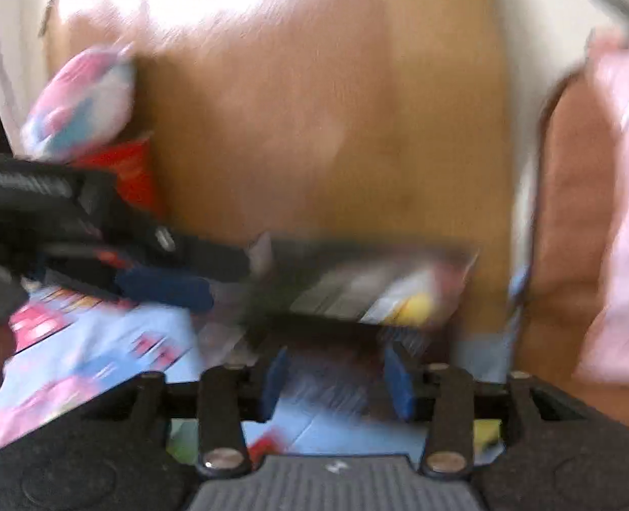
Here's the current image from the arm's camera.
**Question:** Between pixel (278,28) and pixel (447,67), which is nearer the lens?
A: pixel (447,67)
B: pixel (278,28)
**Answer:** A

**Question:** nearer the camera? pixel (554,340) or pixel (256,124)
A: pixel (256,124)
B: pixel (554,340)
**Answer:** B

**Question:** depth check: pixel (457,37) vs pixel (537,397), which is farther
A: pixel (457,37)
B: pixel (537,397)
**Answer:** A

**Question:** Next, the distance between pixel (278,28) and pixel (537,397).
A: 73 cm
B: 37 cm
C: 289 cm
D: 146 cm
**Answer:** B

**Question:** If I'm looking through this camera, how far away is pixel (572,16)?
A: 5 cm
B: 21 cm
C: 2 cm
D: 10 cm
**Answer:** B

**Question:** I want to know how far pixel (572,16) is from pixel (447,67).
A: 13 cm
B: 27 cm
**Answer:** A

